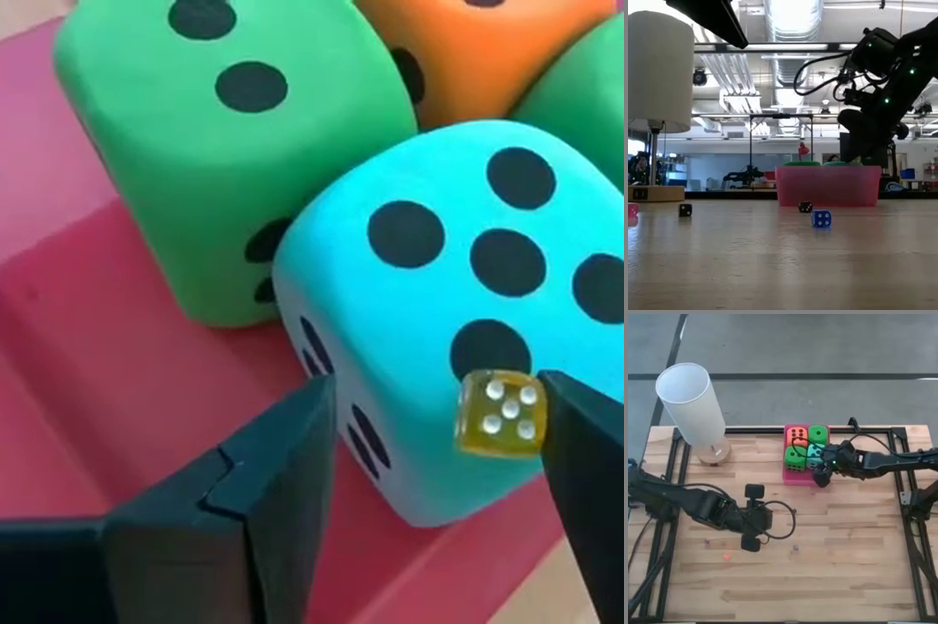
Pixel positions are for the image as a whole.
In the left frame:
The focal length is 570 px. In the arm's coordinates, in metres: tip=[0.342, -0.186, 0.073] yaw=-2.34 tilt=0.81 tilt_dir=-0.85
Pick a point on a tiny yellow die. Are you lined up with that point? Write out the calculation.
Tiny yellow die: at (501, 416)
Spot straight below the gripper: (448, 405)
Gap right in the picture ≈ 0.007 m
Gap up in the picture ≈ -0.004 m
Picture right, in the arm's axes = (cos(yaw), sin(yaw)) = (cos(-2.34), sin(-2.34)) = (-0.696, -0.718)
Picture up, in the arm's axes = (-sin(yaw), cos(yaw)) = (0.718, -0.696)
Move = gap right × picture right + gap up × picture up = 0.007 × (-0.696, -0.718) + (-0.004) × (0.718, -0.696) = (-0.008, -0.002) m
New position = tip + move = (0.342, -0.186) + (-0.008, -0.002) = (0.334, -0.188) m
Length of the move = √((-0.008)² + (-0.002)²) = 0.008 m
Lined up (within 0.02 m)? 0.008 < 0.02, so yes
